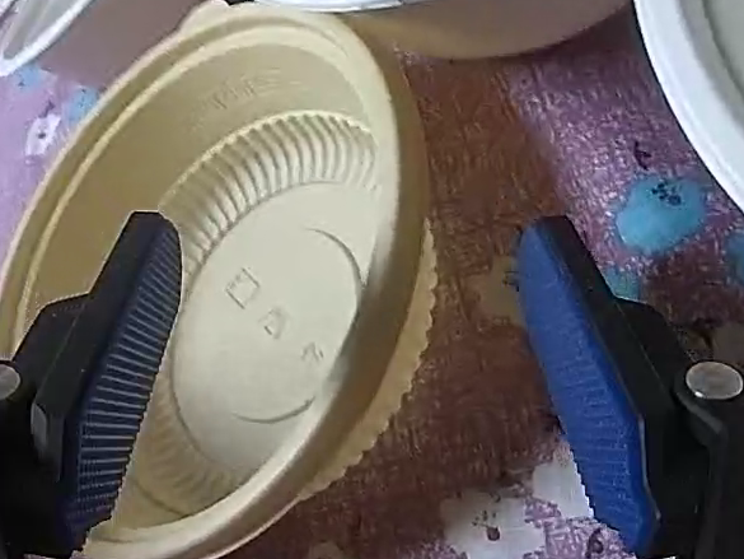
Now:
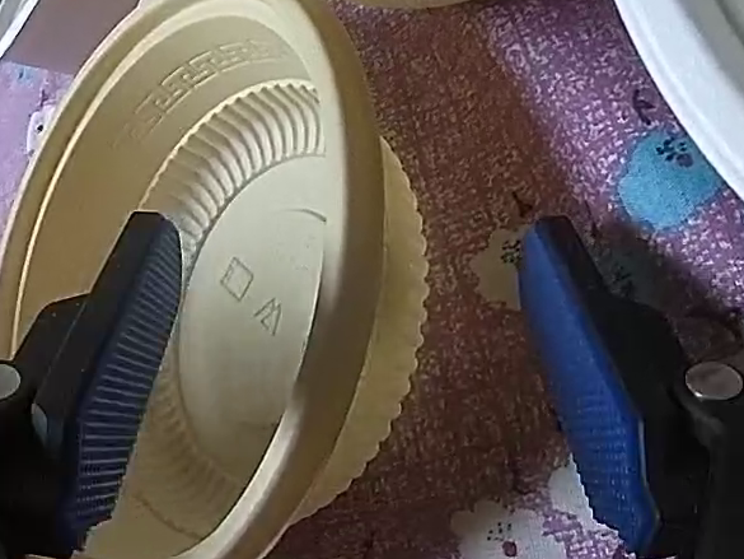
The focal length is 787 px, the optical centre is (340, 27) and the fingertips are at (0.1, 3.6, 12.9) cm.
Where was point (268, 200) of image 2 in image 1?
[281, 219]
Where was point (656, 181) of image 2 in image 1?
[649, 215]
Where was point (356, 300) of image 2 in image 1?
[391, 304]
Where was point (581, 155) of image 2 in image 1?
[586, 192]
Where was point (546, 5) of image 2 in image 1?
[562, 67]
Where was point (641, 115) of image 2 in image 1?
[640, 162]
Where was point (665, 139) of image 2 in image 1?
[660, 182]
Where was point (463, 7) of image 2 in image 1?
[490, 61]
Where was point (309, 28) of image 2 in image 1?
[368, 61]
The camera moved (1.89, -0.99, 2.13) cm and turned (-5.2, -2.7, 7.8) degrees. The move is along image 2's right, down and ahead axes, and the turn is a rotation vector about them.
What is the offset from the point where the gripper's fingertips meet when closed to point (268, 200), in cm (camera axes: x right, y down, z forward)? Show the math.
In image 1: (281, 219)
Lens distortion: small
Corrected for the turn = (281, 219) rotated by (5.2, 2.7, -7.8) degrees = (340, 148)
Disparity in x = 340 - 268 = 72 px
Pixels from centre = 340 - 340 = 0 px
Depth = (focal length * move right - pixels from centre * move ahead) / disparity = (787 * 1.89 - 0 * 2.13) / 72 = (1487.43 - 0) / 72 = 1487.43 / 72 = 20.7 cm
Right of the camera = (x - centre x) * depth / focal length = (268 - 340) * 20.7 / 787 = -1.9 cm
Down from the camera = (y - centre y) * depth / focal length = (200 - 27) * 20.7 / 787 = 4.6 cm
From the fingertips = (right, down, depth) - fingertips = (-1.9, 4.6, 20.7) - (0.1, 3.6, 12.9) = (-2.0, 1.0, 7.8) cm
Is that point where the fingertips would close? no
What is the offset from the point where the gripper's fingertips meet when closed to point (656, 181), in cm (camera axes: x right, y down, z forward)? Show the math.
In image 1: (649, 215)
Lens distortion: large, but it has little effect on this depth
Corrected for the turn = (649, 215) rotated by (5.2, 2.7, -7.8) degrees = (706, 98)
Disparity in y = 98 - 181 = -83 px
Pixels from centre = 98 - 27 = 71 px
Depth = (focal length * move down - pixels from centre * move ahead) / disparity = (787 * (-0.99) - 71 * 2.13) / (-83) = (-779.13 - 151.23) / (-83) = -930.36 / (-83) = 11.2 cm
Right of the camera ≈ 4.9 cm
Down from the camera ≈ 2.4 cm
From the fingertips = (right, down, depth) - fingertips = (4.9, 2.4, 11.2) - (0.1, 3.6, 12.9) = (4.8, -1.2, -1.7) cm
Is that point where the fingertips would close? maybe
